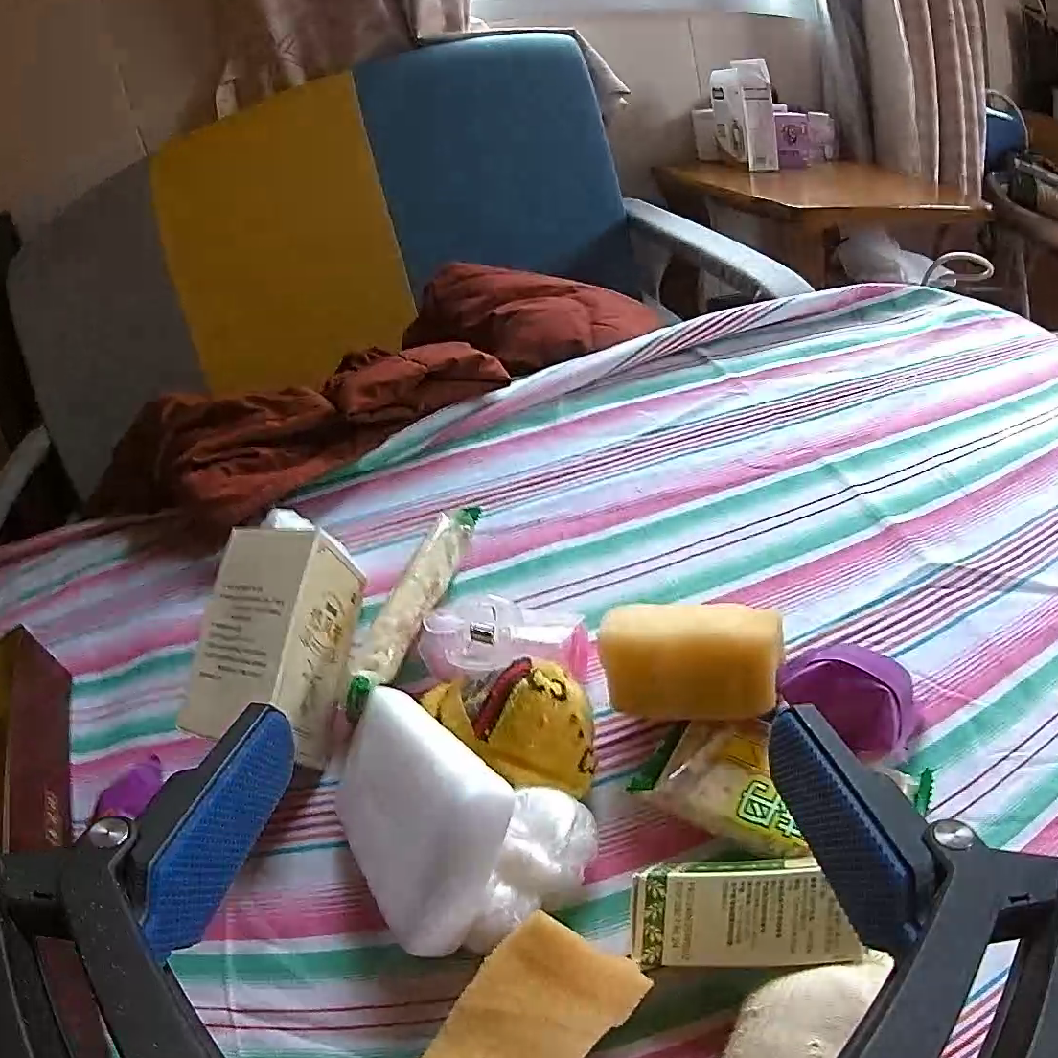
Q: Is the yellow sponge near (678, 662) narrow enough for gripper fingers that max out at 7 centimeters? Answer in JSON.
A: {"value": true}
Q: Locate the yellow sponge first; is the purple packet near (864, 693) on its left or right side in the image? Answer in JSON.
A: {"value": "right"}
